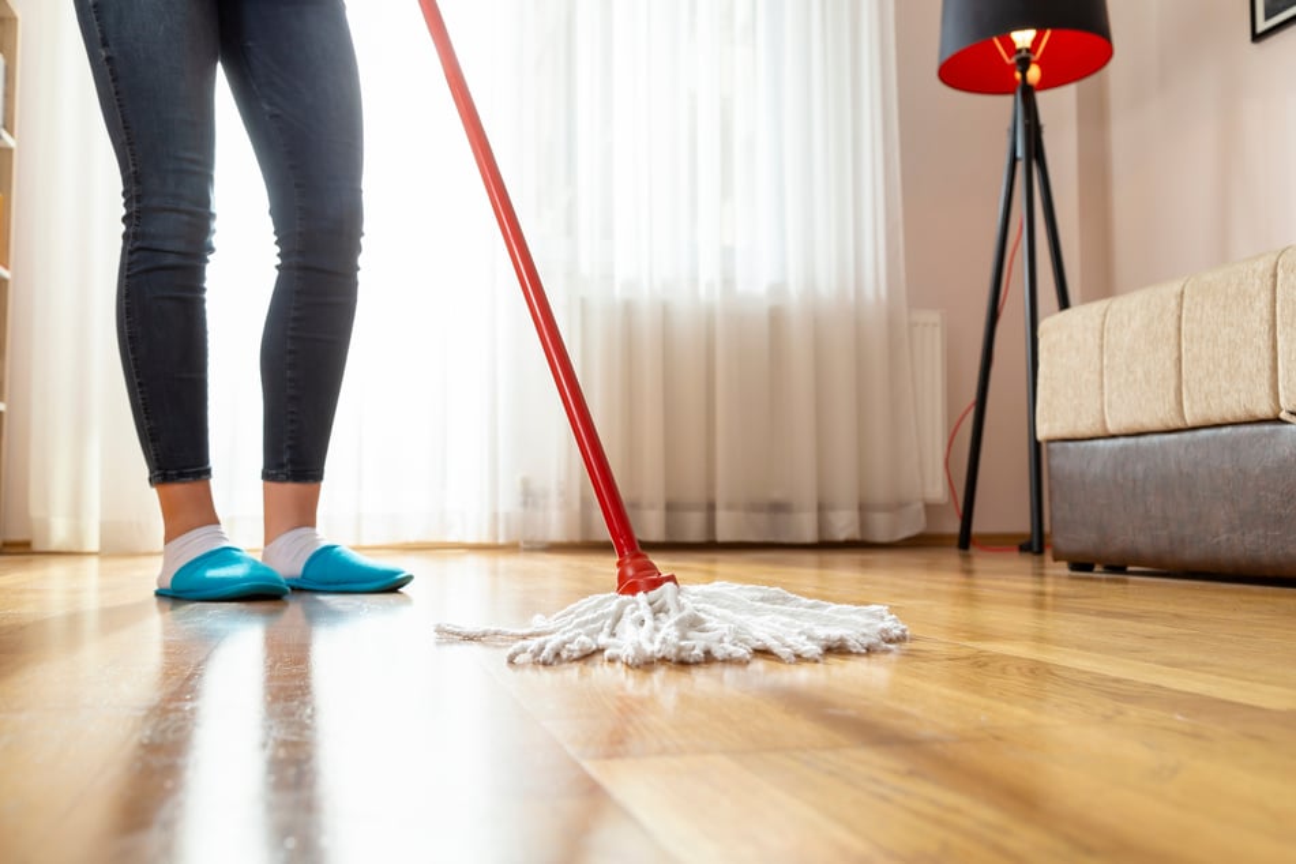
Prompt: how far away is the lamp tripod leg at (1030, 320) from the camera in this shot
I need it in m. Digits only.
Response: 3.8

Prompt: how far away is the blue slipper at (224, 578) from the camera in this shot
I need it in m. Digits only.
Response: 2.6

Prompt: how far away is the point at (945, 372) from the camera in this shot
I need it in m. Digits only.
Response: 4.4

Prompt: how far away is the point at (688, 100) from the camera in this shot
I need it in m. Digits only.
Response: 4.2

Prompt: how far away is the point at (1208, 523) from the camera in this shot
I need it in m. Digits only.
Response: 2.9

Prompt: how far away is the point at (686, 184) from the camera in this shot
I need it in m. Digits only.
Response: 4.2

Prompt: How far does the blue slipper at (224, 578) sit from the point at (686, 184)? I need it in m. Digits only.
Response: 1.9

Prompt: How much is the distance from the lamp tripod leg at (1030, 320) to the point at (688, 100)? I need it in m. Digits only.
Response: 1.0

